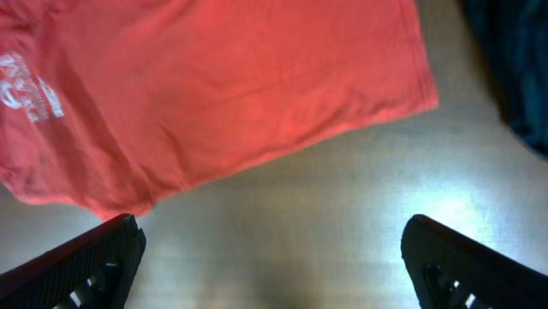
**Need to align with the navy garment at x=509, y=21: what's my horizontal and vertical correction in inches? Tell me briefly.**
Go 8.6 inches to the right and 3.0 inches up.

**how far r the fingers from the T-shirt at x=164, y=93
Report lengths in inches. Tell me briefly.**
The gap is 13.6 inches.

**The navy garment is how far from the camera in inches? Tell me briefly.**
About 10.1 inches from the camera.

